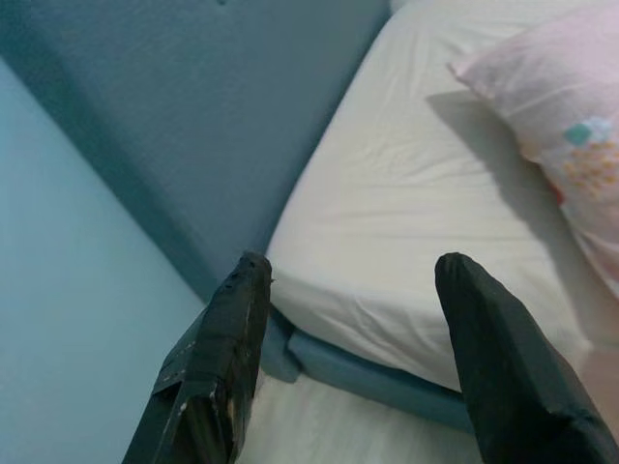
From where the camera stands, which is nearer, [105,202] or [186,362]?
[186,362]

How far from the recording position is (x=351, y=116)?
0.757m

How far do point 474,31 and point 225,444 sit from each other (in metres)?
0.973

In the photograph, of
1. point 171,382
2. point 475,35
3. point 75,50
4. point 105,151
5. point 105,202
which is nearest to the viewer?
point 171,382

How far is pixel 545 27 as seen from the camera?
0.520 m

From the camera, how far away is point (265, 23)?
55.9cm

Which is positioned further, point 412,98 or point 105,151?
point 412,98

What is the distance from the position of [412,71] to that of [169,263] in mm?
602

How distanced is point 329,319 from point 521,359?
0.499m

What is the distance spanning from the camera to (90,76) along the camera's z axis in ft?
1.190

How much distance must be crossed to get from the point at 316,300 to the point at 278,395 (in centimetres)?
42.5

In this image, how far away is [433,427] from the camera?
30.66 inches

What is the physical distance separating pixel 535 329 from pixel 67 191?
48.6 cm

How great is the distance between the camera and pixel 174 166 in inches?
18.25

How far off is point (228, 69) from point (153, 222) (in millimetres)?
220

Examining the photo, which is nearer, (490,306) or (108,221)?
(490,306)

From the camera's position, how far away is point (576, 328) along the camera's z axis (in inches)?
15.87

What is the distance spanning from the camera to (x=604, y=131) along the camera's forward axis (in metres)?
0.387

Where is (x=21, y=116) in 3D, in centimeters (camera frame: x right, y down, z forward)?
(-28.5, -11.4, 38.8)

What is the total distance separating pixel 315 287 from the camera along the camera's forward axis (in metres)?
0.536

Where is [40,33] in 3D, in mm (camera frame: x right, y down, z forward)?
(-224, -165, 326)

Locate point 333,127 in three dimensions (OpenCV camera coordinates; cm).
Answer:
(4.1, -19.9, 74.7)

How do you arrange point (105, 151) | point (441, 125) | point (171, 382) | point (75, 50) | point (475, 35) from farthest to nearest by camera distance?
point (475, 35) > point (441, 125) > point (105, 151) > point (75, 50) > point (171, 382)
